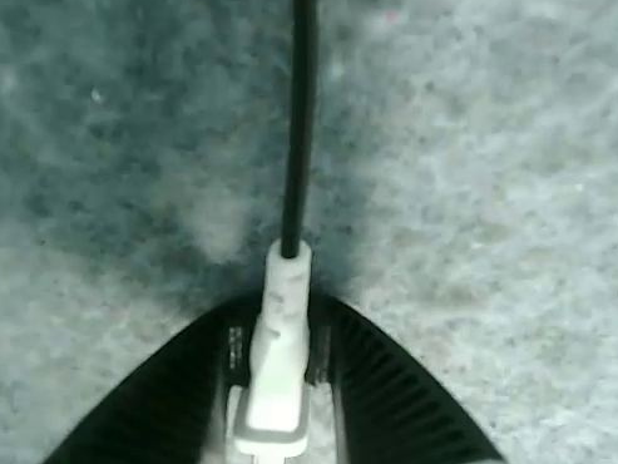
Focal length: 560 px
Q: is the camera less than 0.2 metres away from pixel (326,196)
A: yes
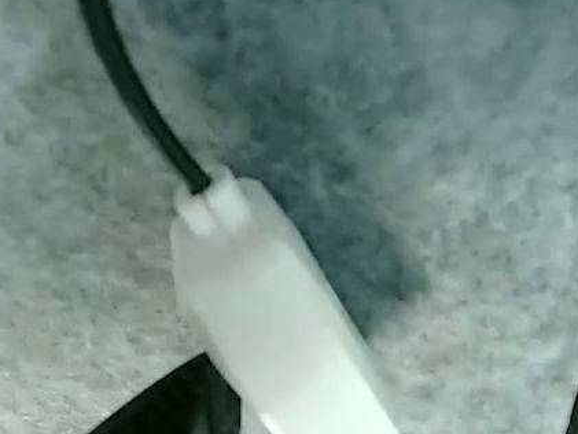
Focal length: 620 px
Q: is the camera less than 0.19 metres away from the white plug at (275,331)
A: yes
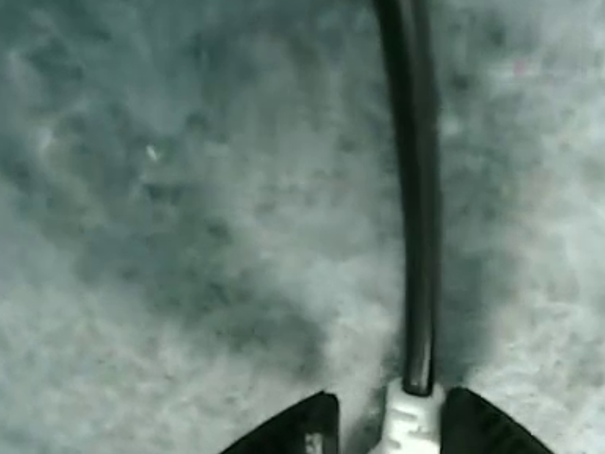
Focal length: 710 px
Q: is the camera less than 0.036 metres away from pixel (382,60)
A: no
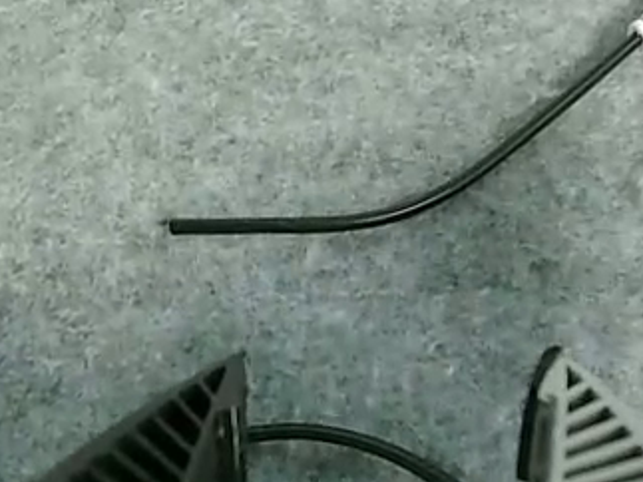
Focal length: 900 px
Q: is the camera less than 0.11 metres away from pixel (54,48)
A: no
